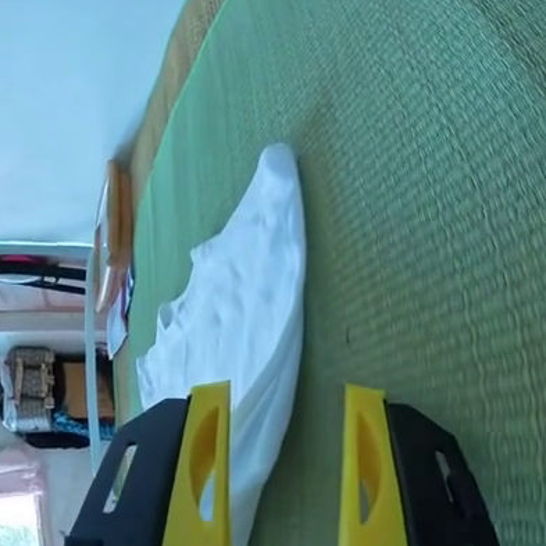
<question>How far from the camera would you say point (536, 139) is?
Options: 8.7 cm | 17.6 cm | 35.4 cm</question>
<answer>17.6 cm</answer>
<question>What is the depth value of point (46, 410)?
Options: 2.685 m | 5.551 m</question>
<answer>2.685 m</answer>
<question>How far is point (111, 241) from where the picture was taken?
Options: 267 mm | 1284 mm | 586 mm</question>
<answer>1284 mm</answer>
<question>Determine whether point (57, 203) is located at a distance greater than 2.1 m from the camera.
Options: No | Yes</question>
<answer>No</answer>
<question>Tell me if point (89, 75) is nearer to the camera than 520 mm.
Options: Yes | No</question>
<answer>No</answer>
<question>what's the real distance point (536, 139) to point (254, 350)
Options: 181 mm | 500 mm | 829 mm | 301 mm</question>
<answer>301 mm</answer>
